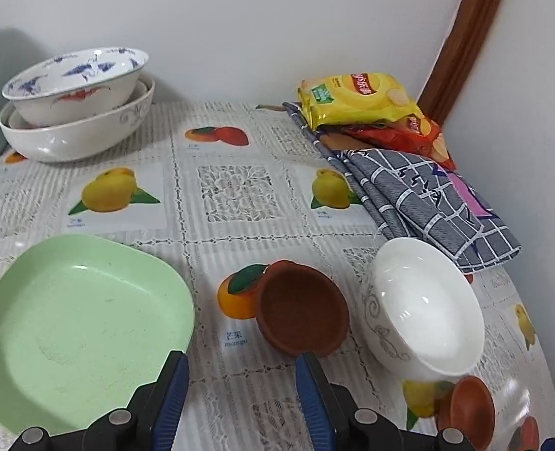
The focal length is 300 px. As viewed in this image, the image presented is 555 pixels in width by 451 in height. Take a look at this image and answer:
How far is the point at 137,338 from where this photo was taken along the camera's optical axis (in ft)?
0.560

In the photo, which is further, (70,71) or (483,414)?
(70,71)

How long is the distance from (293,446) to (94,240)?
0.198 meters

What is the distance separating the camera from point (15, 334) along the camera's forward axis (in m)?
0.137

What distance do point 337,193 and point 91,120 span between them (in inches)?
11.01

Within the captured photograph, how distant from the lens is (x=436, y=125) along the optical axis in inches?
18.54

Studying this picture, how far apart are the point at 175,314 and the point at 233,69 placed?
41.9cm

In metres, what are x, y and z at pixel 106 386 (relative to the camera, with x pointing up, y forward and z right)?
(-0.095, 0.143, -0.104)

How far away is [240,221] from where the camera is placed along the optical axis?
0.284m

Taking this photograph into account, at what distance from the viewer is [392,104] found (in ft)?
1.352

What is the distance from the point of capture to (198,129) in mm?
386

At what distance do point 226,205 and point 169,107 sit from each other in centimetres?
24.1

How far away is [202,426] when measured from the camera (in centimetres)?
15.4

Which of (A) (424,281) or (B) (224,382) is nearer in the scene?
(B) (224,382)

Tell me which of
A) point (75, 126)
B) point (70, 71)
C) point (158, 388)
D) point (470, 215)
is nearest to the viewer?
point (158, 388)

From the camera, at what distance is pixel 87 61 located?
0.320 metres

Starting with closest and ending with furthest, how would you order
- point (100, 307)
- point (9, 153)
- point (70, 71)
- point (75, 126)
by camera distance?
point (100, 307)
point (75, 126)
point (9, 153)
point (70, 71)

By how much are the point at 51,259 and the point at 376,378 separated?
0.269m

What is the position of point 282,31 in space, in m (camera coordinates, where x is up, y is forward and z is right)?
(0.326, 0.430, 0.019)

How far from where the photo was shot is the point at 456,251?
264 mm

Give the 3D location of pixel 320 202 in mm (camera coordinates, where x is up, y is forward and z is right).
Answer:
(26, 342, 48)

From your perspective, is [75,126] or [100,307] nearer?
[100,307]

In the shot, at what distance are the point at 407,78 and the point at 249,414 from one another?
0.682 m
